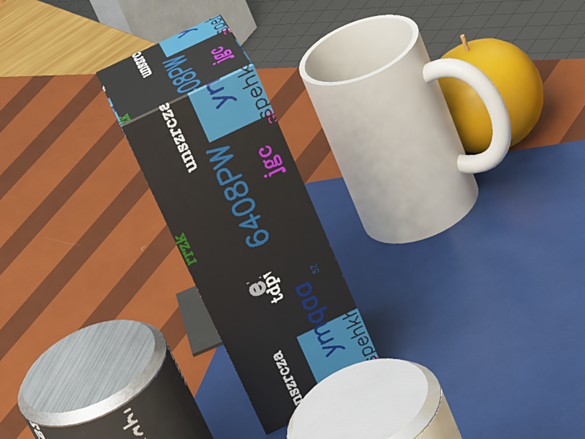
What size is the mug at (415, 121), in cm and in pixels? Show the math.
Physical span: about 12.1 cm
Opposite edges: (372, 17), (457, 221)
Apparent span = sqrt((457 - 372)^2 + (221 - 17)^2) = 221 px
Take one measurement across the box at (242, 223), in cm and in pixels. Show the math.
Physical span: about 6.7 cm
Opposite edges: (181, 253), (308, 193)
Apparent span = sqrt((308 - 181)^2 + (253 - 193)^2) = 140 px
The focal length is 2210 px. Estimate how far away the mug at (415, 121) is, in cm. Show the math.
Distance from the camera = focal length * physical span / apparent span = 2210 * 12.1 / 221 = 121.0 cm
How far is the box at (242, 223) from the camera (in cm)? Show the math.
Distance from the camera = focal length * physical span / apparent span = 2210 * 6.7 / 140 = 105.8 cm
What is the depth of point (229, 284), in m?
1.069
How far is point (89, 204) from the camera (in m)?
1.381
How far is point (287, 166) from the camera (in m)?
1.049
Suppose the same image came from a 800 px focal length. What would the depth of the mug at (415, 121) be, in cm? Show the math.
Distance from the camera = focal length * physical span / apparent span = 800 * 12.1 / 221 = 43.8 cm
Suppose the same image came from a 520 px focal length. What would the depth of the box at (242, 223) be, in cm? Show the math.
Distance from the camera = focal length * physical span / apparent span = 520 * 6.7 / 140 = 24.9 cm
